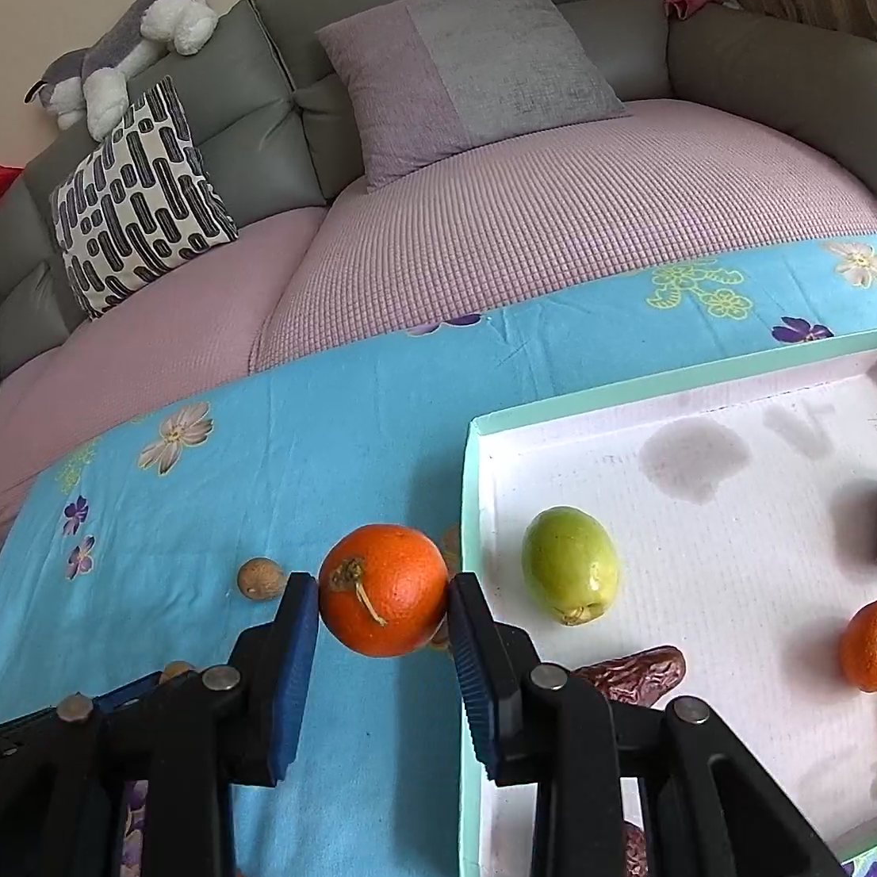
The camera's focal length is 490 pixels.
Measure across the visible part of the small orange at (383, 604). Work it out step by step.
Actual span ≈ 3.3 cm
Edge pixels: (383, 525), (383, 656)
Span in the image = 656 − 525 = 131 px
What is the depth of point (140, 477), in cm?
39.4
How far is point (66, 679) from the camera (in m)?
0.283
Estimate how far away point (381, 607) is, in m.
0.110
